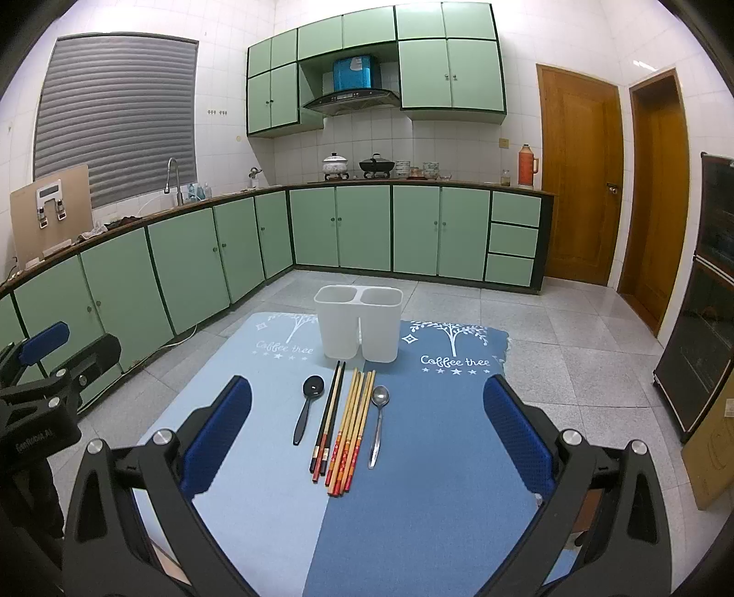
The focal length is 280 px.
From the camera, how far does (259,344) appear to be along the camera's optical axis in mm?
571

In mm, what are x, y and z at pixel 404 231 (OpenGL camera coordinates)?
(275, 521, -2079)

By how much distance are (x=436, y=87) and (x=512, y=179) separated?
1.020 meters

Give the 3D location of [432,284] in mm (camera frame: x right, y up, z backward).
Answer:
(498, 124, -2129)

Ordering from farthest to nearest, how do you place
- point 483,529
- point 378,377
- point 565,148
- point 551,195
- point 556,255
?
1. point 556,255
2. point 565,148
3. point 551,195
4. point 378,377
5. point 483,529

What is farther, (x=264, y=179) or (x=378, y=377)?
(x=264, y=179)

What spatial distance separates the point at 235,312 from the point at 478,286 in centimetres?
180.1

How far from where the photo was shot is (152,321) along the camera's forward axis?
123.8 centimetres

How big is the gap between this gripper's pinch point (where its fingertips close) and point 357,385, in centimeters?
34.3

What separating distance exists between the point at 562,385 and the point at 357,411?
1141mm

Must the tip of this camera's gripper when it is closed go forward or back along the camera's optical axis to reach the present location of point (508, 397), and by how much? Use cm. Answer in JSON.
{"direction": "back", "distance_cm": 3.7}

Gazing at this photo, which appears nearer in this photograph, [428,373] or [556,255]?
[428,373]

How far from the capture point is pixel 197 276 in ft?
4.945

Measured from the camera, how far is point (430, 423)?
0.377 metres

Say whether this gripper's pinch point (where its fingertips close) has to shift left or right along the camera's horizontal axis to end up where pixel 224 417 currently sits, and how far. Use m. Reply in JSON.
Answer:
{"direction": "left", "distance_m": 0.052}

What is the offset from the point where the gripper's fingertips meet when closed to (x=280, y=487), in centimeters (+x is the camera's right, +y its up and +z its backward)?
(-11.0, -19.5, -15.2)

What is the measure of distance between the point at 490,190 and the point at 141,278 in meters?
2.234

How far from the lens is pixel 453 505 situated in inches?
9.97

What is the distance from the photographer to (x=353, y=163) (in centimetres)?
248.9

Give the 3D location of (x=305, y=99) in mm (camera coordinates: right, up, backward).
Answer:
(-565, 1823, -2033)

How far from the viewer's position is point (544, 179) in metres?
1.933

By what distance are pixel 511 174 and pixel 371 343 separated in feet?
7.518

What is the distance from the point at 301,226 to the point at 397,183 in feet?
3.062

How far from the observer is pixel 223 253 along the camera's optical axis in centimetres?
167.7

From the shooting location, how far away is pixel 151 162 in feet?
4.661

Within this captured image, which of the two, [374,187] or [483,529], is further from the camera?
[374,187]

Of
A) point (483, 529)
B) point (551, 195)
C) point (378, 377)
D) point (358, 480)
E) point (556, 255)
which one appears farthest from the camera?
point (556, 255)
